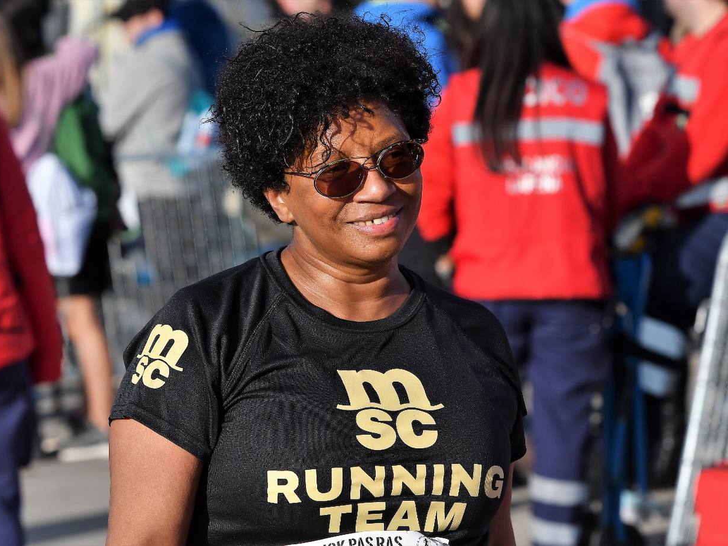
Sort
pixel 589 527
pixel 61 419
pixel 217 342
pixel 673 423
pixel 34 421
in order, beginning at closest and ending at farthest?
pixel 217 342, pixel 34 421, pixel 589 527, pixel 673 423, pixel 61 419

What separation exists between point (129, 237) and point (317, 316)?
8539 millimetres

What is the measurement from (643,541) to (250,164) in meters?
5.27

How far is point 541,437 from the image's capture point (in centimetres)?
898

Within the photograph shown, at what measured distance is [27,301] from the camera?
782 centimetres

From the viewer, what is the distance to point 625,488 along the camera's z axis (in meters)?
10.9

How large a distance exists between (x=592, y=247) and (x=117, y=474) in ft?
16.0

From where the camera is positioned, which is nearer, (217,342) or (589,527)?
(217,342)

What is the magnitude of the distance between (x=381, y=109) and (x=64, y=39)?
936 cm

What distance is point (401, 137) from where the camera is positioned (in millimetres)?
4486

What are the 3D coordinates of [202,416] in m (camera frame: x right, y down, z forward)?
(-0.29, 0.26, 4.16)

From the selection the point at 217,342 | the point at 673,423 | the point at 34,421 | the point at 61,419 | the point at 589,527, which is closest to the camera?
the point at 217,342

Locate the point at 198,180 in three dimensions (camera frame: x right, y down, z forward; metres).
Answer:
(-0.90, -0.51, 12.75)

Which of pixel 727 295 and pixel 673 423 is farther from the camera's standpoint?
pixel 673 423

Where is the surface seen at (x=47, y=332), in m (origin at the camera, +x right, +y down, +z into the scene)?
(-1.07, 0.20, 7.89)

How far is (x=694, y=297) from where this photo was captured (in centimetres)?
995

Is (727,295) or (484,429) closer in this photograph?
(484,429)

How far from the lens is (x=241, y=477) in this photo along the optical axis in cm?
417

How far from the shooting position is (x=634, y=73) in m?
11.7

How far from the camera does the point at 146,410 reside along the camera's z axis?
13.5ft

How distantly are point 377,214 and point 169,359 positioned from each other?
560 mm

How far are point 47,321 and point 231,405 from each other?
12.1ft

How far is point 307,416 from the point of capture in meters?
4.26
